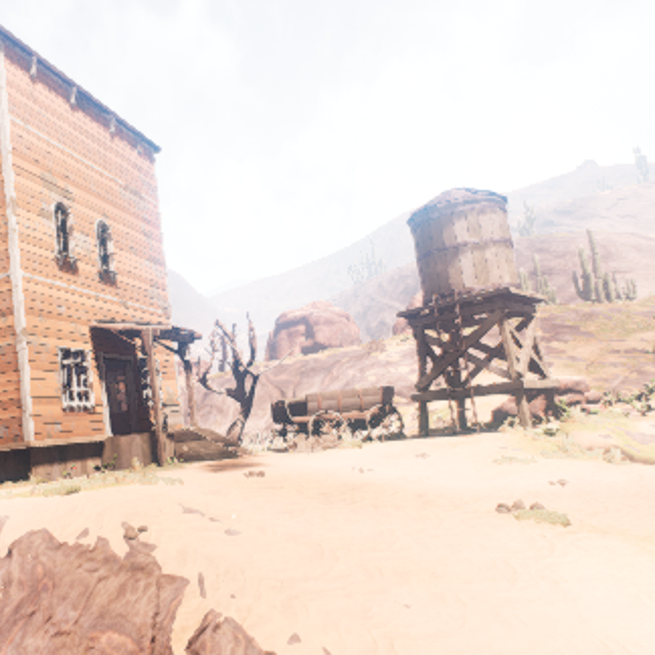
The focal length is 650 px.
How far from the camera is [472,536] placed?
29.3 ft

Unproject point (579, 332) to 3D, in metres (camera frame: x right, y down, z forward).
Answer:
(11.23, 0.35, 32.96)

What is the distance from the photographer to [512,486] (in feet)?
41.1

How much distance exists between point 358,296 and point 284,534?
70.7 meters

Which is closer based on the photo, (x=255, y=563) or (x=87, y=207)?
(x=255, y=563)

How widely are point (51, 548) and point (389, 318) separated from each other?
210 feet

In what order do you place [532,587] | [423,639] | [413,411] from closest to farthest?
1. [423,639]
2. [532,587]
3. [413,411]

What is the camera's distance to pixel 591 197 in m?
87.0

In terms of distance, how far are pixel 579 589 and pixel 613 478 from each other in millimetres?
6411

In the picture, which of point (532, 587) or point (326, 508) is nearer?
point (532, 587)

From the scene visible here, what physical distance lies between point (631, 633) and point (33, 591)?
582cm

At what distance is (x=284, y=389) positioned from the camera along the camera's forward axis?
3846 centimetres

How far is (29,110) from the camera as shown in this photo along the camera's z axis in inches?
624

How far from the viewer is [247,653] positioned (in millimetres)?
5411

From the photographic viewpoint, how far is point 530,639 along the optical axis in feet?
19.8

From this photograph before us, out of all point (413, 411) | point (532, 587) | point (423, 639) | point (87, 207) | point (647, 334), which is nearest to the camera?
point (423, 639)

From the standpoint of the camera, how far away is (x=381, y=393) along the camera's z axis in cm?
1884

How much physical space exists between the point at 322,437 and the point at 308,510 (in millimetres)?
7602

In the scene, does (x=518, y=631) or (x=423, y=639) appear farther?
(x=518, y=631)

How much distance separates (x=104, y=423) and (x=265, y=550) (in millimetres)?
10894

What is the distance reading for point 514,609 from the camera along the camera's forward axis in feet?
21.9

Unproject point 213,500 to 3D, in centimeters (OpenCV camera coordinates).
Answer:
(-173, 257, 931)

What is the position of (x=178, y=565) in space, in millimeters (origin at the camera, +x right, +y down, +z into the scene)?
(-1608, 2549, 6631)
